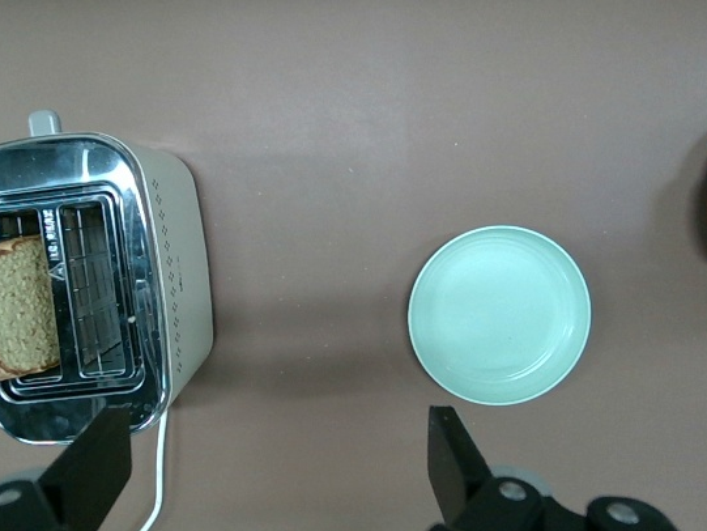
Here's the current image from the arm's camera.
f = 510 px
TCP to the slice along tool axis (centimeters): 21.1
the toaster ahead of fingertips along the gripper's axis (centimeters): 23.5
lateral correction for the slice: left
